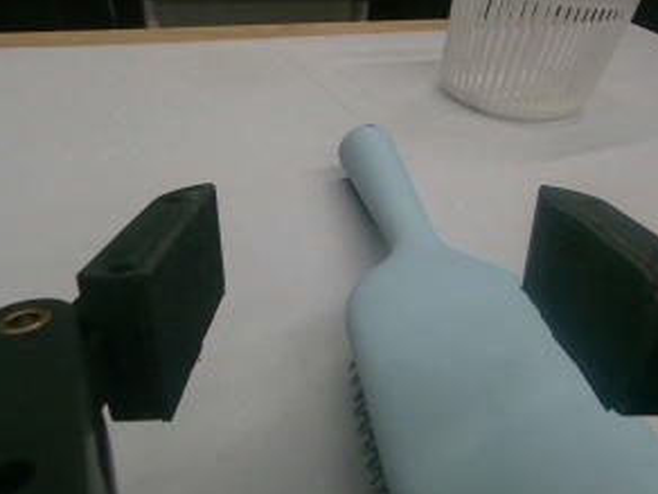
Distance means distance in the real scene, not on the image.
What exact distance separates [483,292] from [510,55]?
23.6cm

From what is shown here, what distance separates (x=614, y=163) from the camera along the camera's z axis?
33.0cm

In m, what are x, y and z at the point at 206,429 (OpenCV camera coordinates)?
(-0.038, 0.057, 0.155)

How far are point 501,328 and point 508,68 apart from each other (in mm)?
250

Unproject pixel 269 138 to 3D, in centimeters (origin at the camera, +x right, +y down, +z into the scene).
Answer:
(-3.6, -6.7, 30.4)

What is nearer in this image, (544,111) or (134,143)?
(134,143)

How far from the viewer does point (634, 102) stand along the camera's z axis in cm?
42.9

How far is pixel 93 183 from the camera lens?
249 mm

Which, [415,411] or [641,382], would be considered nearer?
[641,382]

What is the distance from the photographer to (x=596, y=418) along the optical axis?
5.26 inches

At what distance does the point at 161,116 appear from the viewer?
31.1 centimetres

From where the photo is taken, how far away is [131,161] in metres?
0.269

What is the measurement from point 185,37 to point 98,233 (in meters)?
0.282

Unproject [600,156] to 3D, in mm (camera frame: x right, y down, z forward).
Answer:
(192, -64, 335)

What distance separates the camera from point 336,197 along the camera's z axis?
0.861 feet

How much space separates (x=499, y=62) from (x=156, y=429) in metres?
0.316

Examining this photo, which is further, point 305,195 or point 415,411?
point 305,195

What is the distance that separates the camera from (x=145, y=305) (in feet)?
0.243

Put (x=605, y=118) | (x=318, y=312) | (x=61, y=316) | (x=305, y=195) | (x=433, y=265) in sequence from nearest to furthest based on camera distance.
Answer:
1. (x=61, y=316)
2. (x=433, y=265)
3. (x=318, y=312)
4. (x=305, y=195)
5. (x=605, y=118)

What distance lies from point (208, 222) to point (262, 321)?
0.095 metres

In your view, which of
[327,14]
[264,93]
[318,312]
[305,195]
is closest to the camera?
[318,312]

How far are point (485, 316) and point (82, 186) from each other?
0.202m

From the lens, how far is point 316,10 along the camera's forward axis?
1.788 meters
